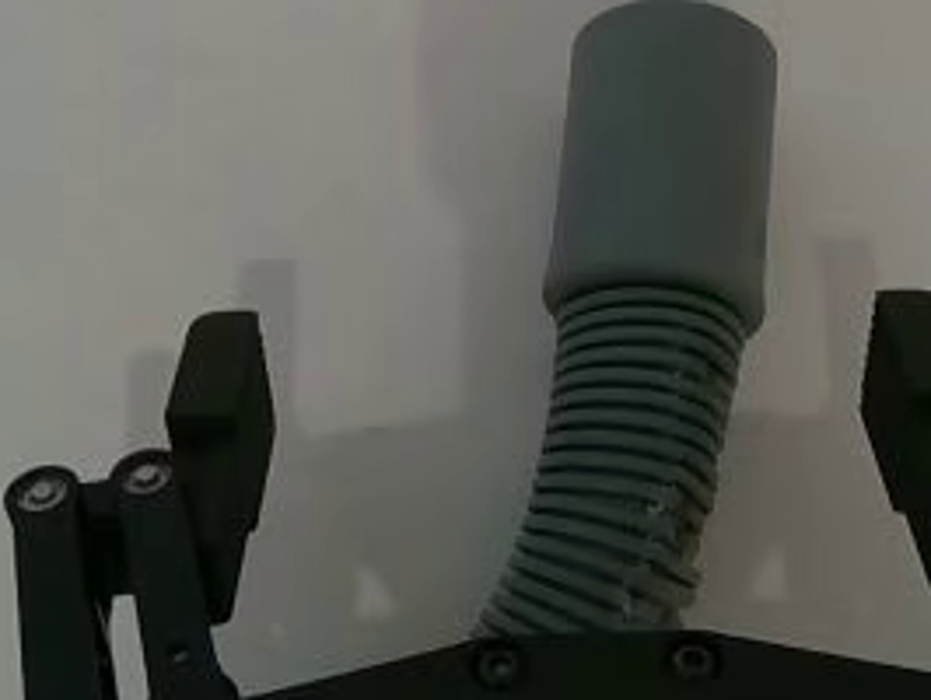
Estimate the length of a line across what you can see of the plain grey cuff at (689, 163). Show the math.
Real size ~ 2.4 cm
Endpoints: (560, 148), (772, 173)
Size in pixels = sqrt((772 - 560)**2 + (173 - 148)**2) = 213 px
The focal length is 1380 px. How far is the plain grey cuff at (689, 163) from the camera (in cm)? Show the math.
Depth = focal length * real size / size in pixels = 1380 * 2.4 / 213 = 15.5 cm
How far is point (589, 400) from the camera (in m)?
0.14
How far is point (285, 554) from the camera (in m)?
0.17
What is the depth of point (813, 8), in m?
0.19
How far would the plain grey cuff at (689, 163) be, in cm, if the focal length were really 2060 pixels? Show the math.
Depth = focal length * real size / size in pixels = 2060 * 2.4 / 213 = 23.2 cm
